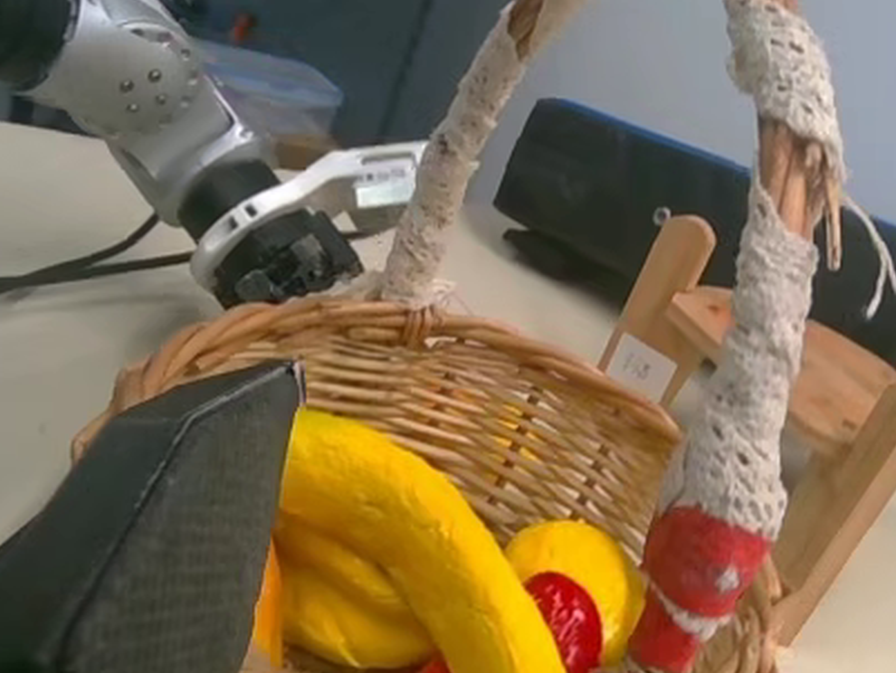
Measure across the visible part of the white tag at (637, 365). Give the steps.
True size ≈ 3.8 cm
Endpoints: (614, 352), (669, 383)
Size in pixels = √((669 − 614)² + (383 − 352)²) = 63 px
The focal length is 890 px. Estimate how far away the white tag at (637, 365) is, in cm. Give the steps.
Depth = focal length × true size / size in pixels = 890 × 3.8 / 63 = 53.7 cm
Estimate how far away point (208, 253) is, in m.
0.361
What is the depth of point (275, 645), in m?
0.254
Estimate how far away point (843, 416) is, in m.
0.435
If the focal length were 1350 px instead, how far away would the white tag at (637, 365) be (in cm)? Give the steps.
Depth = focal length × true size / size in pixels = 1350 × 3.8 / 63 = 81.4 cm
